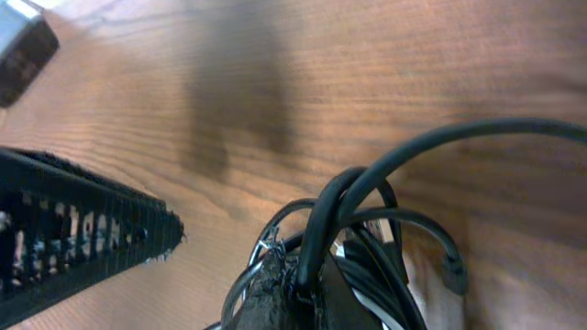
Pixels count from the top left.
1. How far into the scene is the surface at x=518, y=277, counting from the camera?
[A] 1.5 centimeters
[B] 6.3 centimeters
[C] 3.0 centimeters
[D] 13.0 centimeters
D
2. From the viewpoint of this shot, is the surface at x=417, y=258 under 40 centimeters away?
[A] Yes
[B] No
A
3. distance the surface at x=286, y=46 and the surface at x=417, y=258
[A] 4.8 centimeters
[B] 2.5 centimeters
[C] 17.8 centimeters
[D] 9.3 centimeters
C
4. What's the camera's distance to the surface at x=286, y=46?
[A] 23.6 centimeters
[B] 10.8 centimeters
A
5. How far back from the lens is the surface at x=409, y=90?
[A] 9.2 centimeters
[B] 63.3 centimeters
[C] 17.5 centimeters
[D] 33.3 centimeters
C
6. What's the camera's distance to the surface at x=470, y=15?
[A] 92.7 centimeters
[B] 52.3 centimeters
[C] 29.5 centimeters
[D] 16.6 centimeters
D
